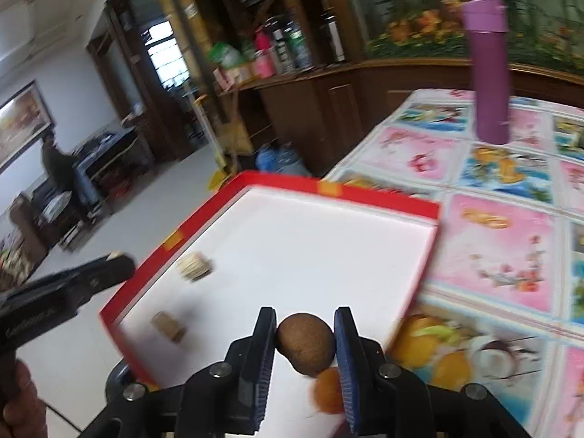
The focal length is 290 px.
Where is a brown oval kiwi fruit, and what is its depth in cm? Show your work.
Location: (305, 336)
Endpoints: (288, 359), (327, 324)
Size in the image = sqrt((327 - 288)^2 + (359 - 324)^2) = 52 px
Actual size: about 2.1 cm
Distance = focal length * actual size / size in the image = 290 * 2.1 / 52 = 11.7 cm
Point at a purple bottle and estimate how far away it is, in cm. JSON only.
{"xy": [489, 127], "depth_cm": 33.8}
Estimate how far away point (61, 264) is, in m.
2.440
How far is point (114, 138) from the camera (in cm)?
288.3
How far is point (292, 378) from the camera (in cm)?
19.0
